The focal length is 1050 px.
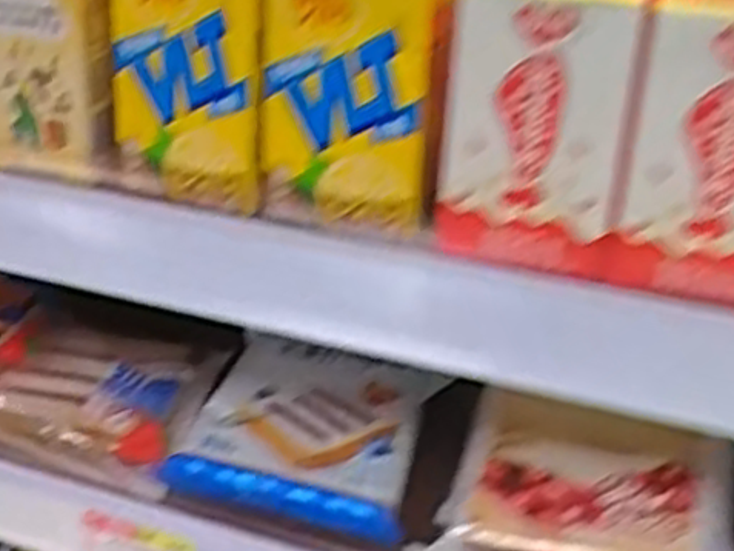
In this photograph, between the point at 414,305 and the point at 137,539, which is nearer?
the point at 414,305

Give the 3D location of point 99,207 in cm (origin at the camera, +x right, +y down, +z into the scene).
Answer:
(-11.3, -2.9, 43.4)

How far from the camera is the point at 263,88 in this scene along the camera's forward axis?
403 mm

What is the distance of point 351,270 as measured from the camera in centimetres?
41.6

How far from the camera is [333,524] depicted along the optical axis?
0.501 metres

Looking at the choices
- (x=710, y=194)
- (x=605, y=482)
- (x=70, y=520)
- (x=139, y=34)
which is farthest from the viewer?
(x=70, y=520)

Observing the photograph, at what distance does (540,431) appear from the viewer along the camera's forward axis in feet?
1.626

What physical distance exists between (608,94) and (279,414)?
268 millimetres

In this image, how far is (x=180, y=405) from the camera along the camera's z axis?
56.0cm

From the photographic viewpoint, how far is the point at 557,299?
0.398 meters

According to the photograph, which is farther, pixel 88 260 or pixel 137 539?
pixel 137 539

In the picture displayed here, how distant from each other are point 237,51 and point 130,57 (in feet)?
0.155

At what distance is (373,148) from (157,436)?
0.224m

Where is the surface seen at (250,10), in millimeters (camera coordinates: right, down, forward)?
(-44, -100, 393)

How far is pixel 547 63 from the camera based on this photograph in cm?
36.9

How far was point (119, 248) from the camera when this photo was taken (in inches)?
17.00

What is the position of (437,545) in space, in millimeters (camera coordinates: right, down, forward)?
(32, 124, 484)

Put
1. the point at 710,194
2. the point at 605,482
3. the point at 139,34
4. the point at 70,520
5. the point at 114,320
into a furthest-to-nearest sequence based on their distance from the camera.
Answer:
the point at 114,320, the point at 70,520, the point at 605,482, the point at 139,34, the point at 710,194

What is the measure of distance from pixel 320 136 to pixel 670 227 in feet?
0.437

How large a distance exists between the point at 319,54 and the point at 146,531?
26.0cm

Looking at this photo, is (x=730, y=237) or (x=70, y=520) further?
(x=70, y=520)

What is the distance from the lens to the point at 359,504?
50.0 cm

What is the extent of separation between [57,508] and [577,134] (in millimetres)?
326
